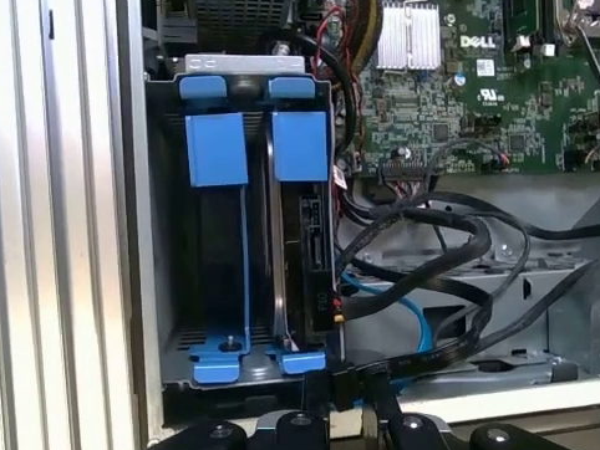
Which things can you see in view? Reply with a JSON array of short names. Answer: ["drive bay", "drive caddies", "black cables", "thin cable", "circuit board", "heatsink", "metal computer case", "ridged metal strip", "gripper"]
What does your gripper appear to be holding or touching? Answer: Apparently a black cable or its connector
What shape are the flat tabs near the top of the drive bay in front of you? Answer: Roughly rectangular
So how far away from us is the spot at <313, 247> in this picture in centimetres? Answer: Around 19.2 cm.
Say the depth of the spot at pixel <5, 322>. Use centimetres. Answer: 30.7 cm.
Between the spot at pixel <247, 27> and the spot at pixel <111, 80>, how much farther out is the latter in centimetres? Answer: 4.4 cm farther.
